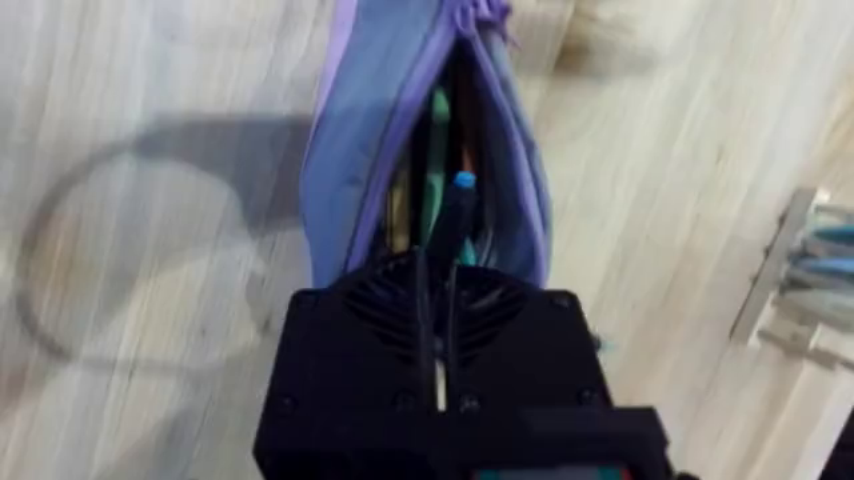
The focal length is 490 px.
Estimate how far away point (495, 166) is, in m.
0.221
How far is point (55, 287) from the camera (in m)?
0.253
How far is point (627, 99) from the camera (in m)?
0.318
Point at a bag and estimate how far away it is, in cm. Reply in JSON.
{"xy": [410, 46], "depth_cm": 19.2}
